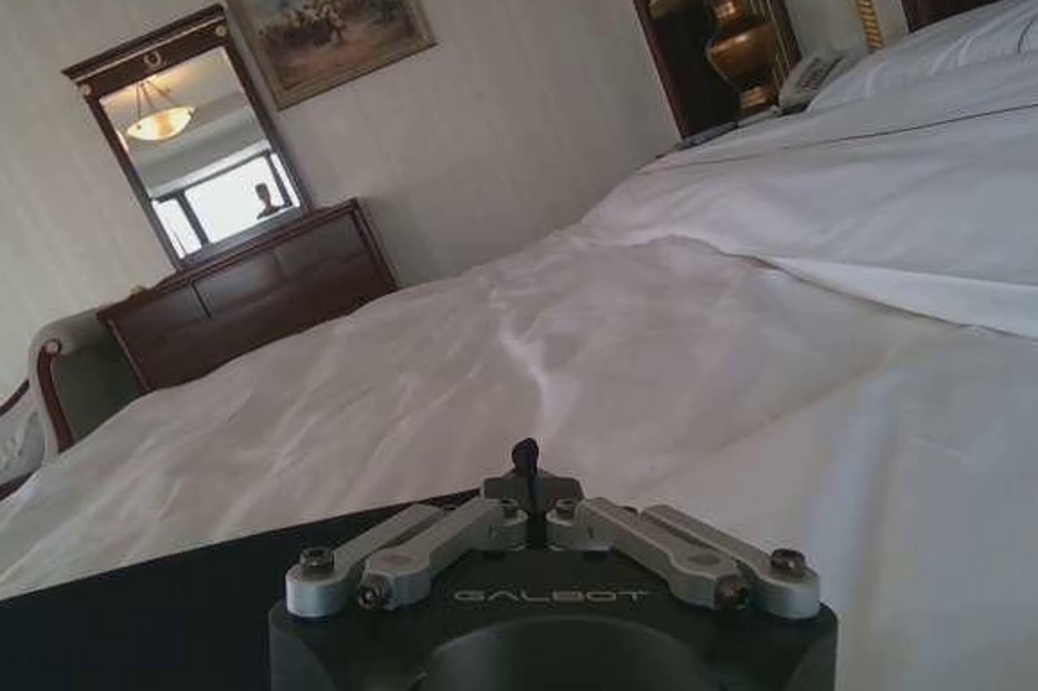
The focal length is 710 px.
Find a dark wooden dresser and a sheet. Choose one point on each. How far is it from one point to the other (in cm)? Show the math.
Dark wooden dresser: at (307, 273), depth ≈ 291.6 cm
Sheet: at (798, 340), depth ≈ 45.2 cm
Difference in the image plane ≈ 99.4 cm
Depth difference = 291.6 - 45.2 = 246.4 cm
Total distance = √(difference in the image plane² + depth difference²) = √(99.4² + 246.4²) = 265.7 cm
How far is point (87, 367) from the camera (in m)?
2.850
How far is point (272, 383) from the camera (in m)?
1.073
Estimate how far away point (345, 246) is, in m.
2.919
